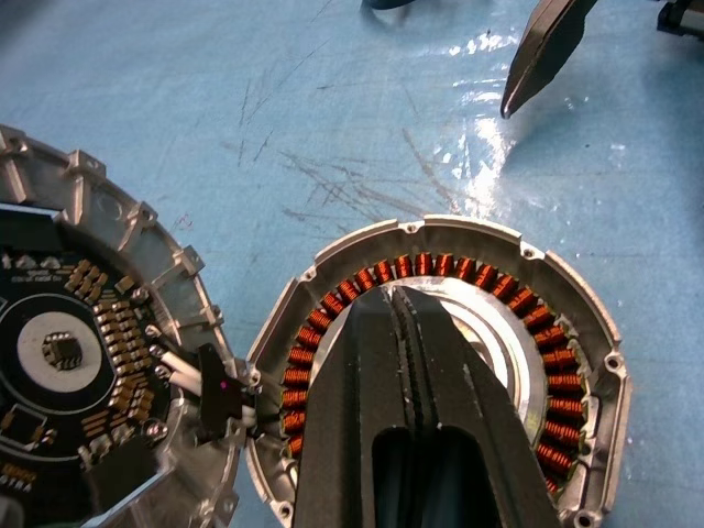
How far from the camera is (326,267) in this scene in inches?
5.38

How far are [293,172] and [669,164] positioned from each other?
154 millimetres

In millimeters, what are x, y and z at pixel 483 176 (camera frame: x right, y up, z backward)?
(53, 38, -177)

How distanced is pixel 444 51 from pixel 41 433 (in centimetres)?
23.5

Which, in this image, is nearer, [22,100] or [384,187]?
[384,187]

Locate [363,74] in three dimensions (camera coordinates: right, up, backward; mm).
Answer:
(6, 107, -237)

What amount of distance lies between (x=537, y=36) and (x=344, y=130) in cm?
9.4

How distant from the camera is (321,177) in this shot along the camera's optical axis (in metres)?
0.202

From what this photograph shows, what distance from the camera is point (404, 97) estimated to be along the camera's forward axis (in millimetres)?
217

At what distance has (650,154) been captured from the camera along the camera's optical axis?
16.2 cm

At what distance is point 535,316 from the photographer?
0.115 m

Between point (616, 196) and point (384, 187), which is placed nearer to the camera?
point (616, 196)

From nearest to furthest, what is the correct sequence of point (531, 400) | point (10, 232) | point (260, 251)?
point (10, 232)
point (531, 400)
point (260, 251)

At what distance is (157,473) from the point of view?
0.284ft

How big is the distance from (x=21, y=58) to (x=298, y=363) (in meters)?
0.464

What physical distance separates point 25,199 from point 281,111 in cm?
17.1

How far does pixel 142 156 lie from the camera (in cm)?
25.2

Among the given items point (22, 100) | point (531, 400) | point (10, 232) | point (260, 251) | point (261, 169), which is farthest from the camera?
point (22, 100)

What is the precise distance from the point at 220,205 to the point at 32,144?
119mm

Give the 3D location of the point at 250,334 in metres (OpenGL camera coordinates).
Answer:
(-0.039, -0.025, -0.167)

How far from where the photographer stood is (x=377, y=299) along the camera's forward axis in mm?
96

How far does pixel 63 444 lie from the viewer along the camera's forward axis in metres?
0.076

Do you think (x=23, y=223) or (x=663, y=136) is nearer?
(x=23, y=223)
